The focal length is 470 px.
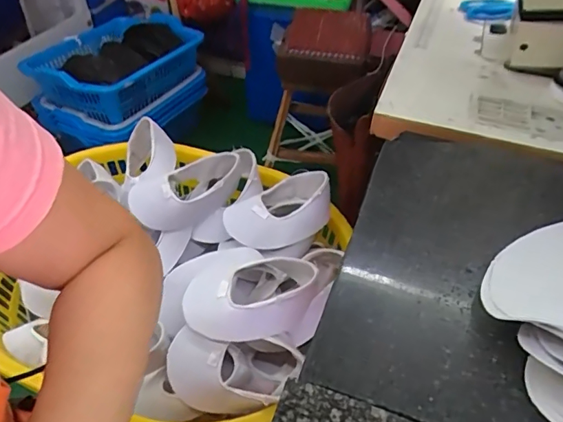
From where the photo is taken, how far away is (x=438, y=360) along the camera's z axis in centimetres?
35.3

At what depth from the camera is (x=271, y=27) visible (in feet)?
5.442

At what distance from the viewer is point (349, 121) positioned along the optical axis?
0.856 meters

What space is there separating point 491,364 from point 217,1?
1819mm

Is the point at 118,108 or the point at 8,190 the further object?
the point at 118,108

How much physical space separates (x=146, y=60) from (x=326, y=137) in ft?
2.255

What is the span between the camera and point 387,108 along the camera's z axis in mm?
641

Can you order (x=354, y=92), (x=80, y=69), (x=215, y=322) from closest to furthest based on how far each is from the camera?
1. (x=215, y=322)
2. (x=354, y=92)
3. (x=80, y=69)

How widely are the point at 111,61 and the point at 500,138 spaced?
1.213 meters

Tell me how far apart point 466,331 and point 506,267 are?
0.063 m

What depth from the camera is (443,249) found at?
0.443 meters

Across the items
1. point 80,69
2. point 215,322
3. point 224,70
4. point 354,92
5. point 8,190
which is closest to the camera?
point 8,190

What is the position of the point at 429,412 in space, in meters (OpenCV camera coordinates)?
(0.102, 0.139, 0.324)

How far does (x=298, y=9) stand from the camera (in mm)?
1455

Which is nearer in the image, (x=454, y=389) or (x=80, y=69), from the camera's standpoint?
(x=454, y=389)

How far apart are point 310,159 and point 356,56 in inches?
13.36

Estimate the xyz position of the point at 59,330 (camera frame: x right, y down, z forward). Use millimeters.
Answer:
(-142, 76, 299)

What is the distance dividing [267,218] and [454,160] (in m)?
0.298

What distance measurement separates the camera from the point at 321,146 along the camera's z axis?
1569mm

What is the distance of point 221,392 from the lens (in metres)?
0.571

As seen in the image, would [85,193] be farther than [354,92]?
No

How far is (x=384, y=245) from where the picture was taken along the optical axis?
45.7 centimetres

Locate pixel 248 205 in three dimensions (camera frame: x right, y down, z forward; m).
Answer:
(-0.051, -0.009, 0.732)
